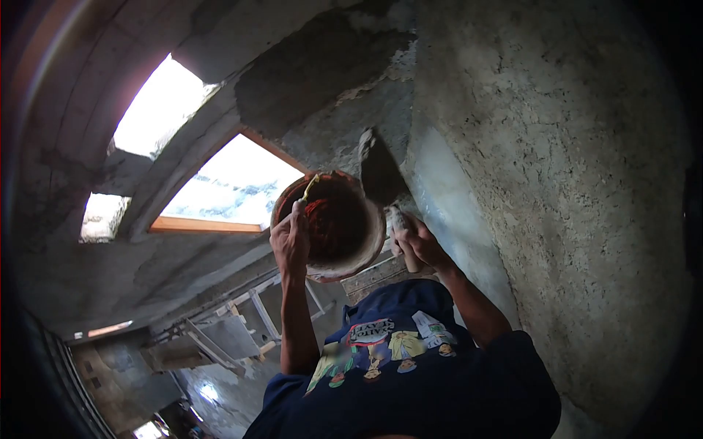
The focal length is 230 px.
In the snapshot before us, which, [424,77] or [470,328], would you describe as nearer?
[470,328]

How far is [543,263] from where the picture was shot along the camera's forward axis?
530 millimetres

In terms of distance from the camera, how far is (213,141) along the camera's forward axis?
0.609 meters

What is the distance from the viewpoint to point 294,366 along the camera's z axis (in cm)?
34.5

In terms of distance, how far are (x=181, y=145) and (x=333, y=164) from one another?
35.66 inches

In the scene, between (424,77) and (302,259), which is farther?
(424,77)

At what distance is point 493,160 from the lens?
0.633 meters

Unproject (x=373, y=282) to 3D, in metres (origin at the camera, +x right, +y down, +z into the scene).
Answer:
(0.065, 0.232, 0.807)

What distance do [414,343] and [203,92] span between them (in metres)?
0.791

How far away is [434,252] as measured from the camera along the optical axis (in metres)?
0.407

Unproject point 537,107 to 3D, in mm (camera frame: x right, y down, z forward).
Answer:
(387, -236, 316)

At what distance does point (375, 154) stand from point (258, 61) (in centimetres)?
42.0

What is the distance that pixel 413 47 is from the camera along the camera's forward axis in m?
0.623

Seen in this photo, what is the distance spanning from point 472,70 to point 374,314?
0.682 m

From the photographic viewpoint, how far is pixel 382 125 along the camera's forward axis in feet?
3.813

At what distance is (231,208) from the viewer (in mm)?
1315

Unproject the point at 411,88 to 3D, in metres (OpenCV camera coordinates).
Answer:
(0.267, -0.625, 0.925)

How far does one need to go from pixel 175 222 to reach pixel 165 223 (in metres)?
0.077

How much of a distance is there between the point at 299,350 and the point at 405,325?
7.87 inches

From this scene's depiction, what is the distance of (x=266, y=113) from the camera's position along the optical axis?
0.648 metres
